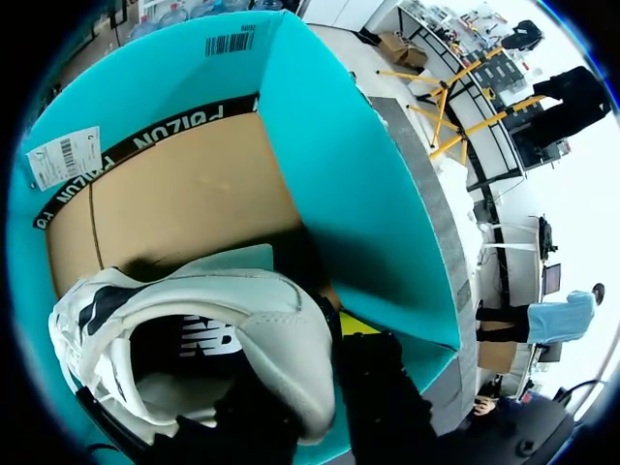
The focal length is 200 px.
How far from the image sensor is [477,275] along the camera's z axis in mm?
1664

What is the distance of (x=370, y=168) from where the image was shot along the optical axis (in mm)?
104

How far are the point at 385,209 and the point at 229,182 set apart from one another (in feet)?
0.546

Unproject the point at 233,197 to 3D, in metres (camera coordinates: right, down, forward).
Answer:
(-0.095, -0.043, 0.195)

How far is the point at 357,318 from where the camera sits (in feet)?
0.636

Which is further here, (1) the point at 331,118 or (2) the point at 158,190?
(2) the point at 158,190

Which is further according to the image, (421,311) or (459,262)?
(459,262)

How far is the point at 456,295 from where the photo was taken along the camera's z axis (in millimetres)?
333

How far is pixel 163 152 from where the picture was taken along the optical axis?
16.5 centimetres

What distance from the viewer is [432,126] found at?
1.677 metres

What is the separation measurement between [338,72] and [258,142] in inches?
5.94

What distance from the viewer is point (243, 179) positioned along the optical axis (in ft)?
0.659

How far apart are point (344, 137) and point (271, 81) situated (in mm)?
120

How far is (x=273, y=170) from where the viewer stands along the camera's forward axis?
0.702 ft

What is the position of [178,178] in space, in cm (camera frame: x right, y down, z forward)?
(-15.9, -6.5, 17.3)

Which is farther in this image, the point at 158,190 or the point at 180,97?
the point at 158,190

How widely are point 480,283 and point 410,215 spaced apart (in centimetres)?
235.7
